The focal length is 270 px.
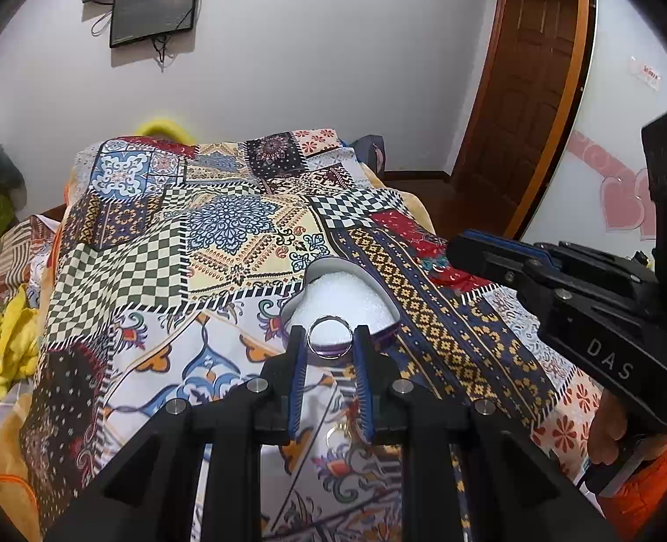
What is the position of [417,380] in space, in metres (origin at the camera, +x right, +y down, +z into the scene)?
(0.070, 0.091, 0.205)

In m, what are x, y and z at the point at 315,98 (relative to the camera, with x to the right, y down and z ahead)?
(-0.093, -0.921, 1.240)

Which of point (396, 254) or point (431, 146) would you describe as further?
point (431, 146)

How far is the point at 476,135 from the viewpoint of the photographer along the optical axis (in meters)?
1.64

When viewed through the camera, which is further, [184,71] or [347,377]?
[184,71]

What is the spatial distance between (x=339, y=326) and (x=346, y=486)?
127mm

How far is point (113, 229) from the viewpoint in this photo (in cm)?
34.2

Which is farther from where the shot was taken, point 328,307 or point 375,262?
point 375,262

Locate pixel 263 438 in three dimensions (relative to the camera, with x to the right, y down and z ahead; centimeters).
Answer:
(-2.0, 4.8, 6.6)

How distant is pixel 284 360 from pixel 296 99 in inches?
57.09

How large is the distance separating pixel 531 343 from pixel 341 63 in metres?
1.50

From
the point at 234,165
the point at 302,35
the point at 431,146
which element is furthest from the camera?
the point at 431,146

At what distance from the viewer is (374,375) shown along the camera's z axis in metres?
0.09

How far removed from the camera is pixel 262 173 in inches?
25.23

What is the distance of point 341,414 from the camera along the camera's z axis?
0.611ft

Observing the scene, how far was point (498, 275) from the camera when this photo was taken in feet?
0.34

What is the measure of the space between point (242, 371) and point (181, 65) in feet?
4.37

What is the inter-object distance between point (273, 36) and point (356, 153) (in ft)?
2.59

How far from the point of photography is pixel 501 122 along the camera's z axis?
4.616 feet

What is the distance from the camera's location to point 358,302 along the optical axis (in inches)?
9.42

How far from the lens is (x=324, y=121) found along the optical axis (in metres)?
1.36

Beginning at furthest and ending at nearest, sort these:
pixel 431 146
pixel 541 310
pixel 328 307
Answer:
pixel 431 146
pixel 328 307
pixel 541 310

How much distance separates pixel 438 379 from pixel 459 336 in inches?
2.14
